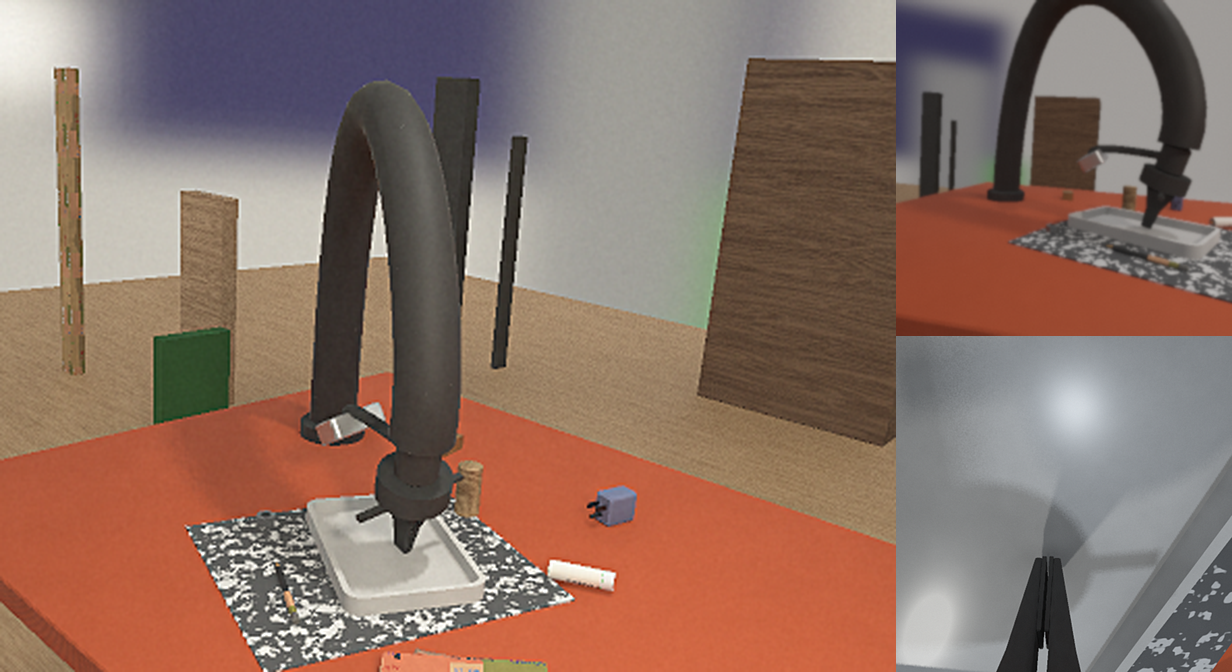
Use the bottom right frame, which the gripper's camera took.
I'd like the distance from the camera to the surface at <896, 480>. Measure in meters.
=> Depth: 0.105 m.
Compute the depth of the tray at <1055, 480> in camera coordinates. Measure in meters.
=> The camera is 0.111 m from the tray at <1055, 480>.
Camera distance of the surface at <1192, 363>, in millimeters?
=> 95 mm, roughly.
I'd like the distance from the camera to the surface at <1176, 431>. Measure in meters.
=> About 0.106 m.
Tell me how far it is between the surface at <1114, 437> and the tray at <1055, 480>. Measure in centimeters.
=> Best guess: 2.5 cm.
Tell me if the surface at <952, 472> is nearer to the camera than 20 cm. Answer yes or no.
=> yes
